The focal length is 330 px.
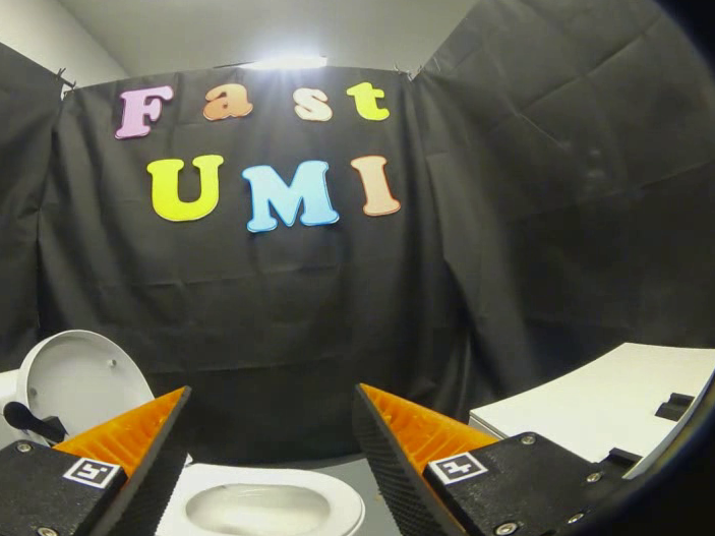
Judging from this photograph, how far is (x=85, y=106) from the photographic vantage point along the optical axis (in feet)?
3.31

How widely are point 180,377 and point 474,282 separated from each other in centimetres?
112.9

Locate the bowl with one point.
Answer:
(254,513)

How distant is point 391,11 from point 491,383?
9.815ft

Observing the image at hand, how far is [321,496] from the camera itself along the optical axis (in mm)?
463

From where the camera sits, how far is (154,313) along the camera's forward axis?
40.37 inches

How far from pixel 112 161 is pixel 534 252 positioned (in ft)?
5.35

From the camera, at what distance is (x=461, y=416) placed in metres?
1.11

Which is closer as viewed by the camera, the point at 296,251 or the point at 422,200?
the point at 296,251

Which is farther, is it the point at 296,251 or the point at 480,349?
the point at 296,251

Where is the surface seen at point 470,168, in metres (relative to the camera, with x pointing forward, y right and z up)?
(1.245, 0.475, 0.444)

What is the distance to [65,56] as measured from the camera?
127.3cm

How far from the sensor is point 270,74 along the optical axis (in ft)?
4.86

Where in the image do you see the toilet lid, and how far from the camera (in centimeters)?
(81, 379), 40.4 centimeters

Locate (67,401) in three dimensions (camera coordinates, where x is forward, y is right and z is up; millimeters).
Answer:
(346, -449, -268)

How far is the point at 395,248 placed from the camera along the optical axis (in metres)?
1.42

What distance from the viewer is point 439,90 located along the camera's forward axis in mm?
1409

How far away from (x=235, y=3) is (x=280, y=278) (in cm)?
267.6

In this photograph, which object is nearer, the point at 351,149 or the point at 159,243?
the point at 159,243
